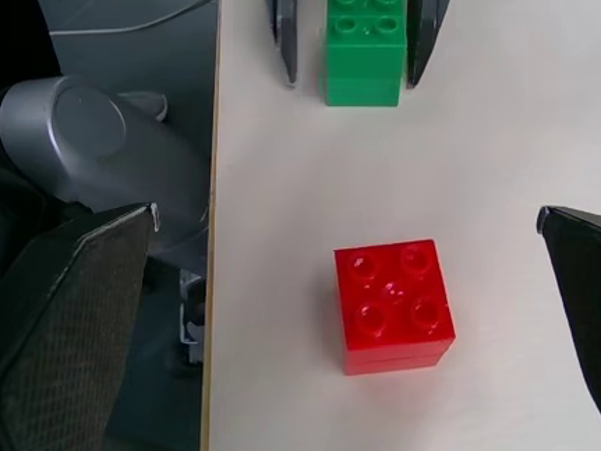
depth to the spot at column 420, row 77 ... 9 in.
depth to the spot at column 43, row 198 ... 14 in.
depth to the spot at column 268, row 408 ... 7 in.
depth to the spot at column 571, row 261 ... 4 in.
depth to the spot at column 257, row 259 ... 8 in.
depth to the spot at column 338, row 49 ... 8 in.
